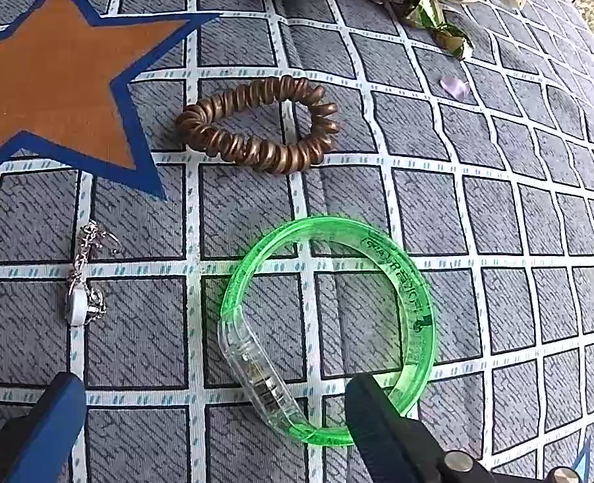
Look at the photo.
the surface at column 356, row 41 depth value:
197 mm
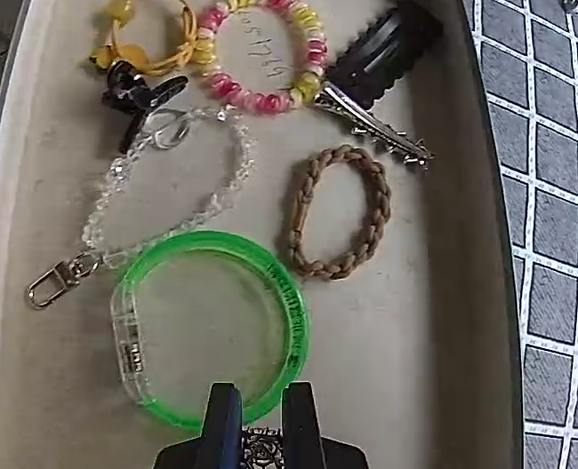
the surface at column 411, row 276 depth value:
242 mm
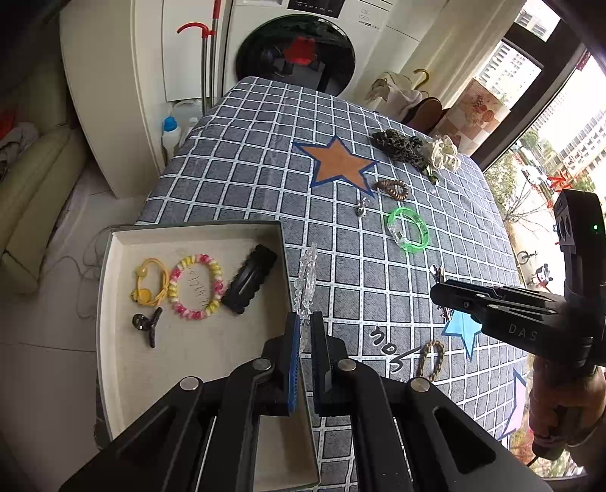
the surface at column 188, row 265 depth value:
244 mm
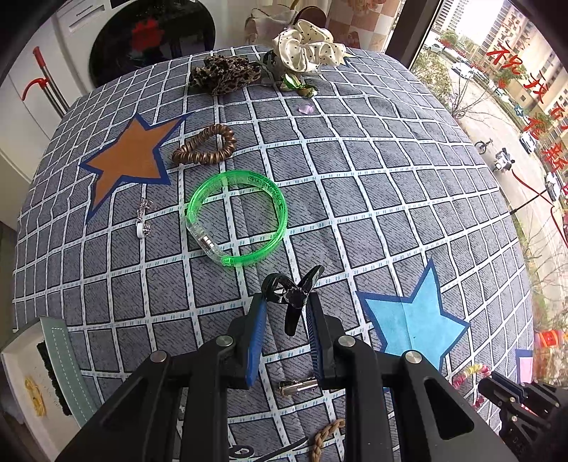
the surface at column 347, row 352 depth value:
68 mm
